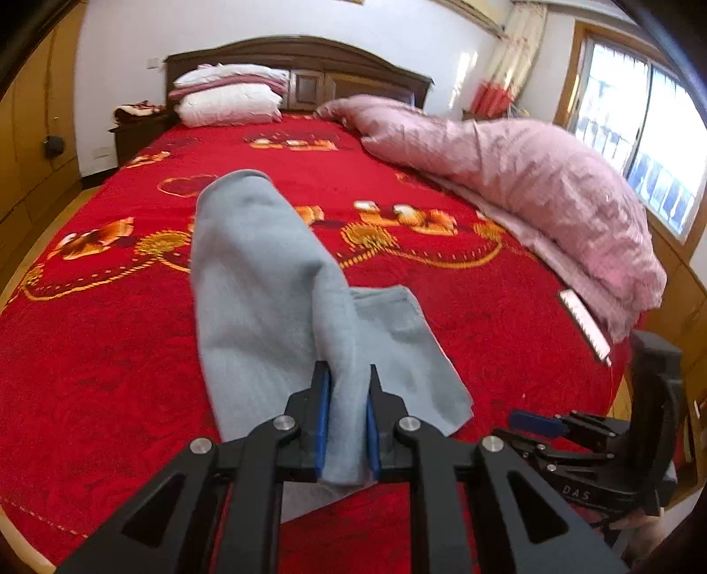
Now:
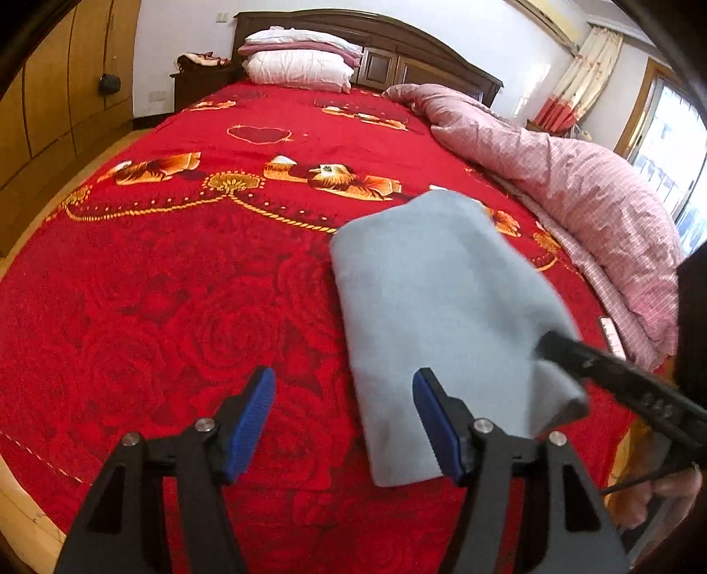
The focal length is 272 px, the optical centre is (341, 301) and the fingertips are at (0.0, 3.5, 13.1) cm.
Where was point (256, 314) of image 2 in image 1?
[187, 372]
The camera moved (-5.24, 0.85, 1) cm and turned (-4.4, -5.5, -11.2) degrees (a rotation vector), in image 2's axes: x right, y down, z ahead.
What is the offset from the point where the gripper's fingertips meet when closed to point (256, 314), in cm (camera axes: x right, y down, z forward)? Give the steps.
In image 1: (187, 372)
Lens distortion: too large to triangulate
Depth ~ 19.8 cm
Right of the camera ~ -6.5 cm
Down from the camera ~ 1.0 cm
Offset = (right, down, depth) - fingertips = (-6.5, 1.0, 19.8) - (0.0, 3.5, 13.1) = (-6.5, -2.5, 6.7) cm
Is that point where the fingertips would close? no
